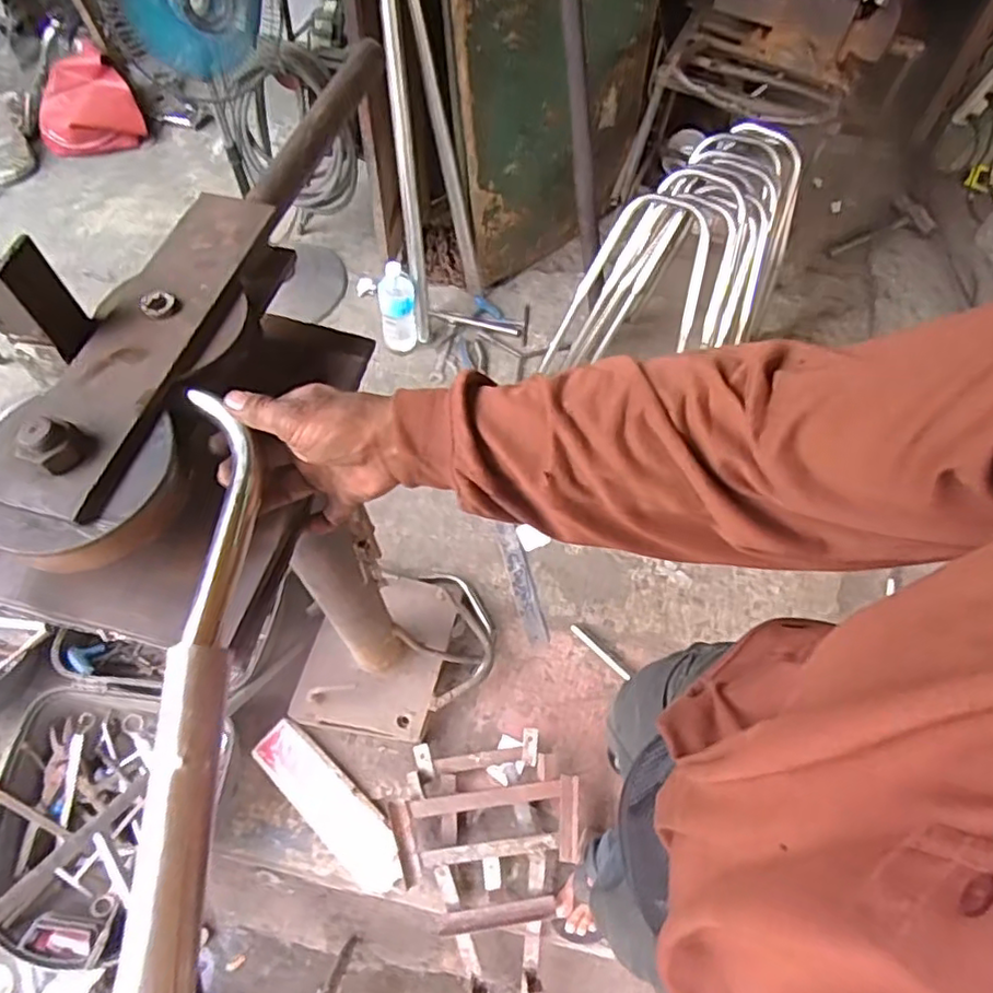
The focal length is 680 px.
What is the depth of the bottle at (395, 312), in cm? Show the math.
Edge pixels: (391, 261), (404, 353)
Physical size ≈ 22.0 cm
Size in the image = sqrt((404 - 391)^2 + (353 - 261)^2) = 93 px
Depth = focal length * physical size / size in the image = 680 * 22.0 / 93 = 160.9 cm
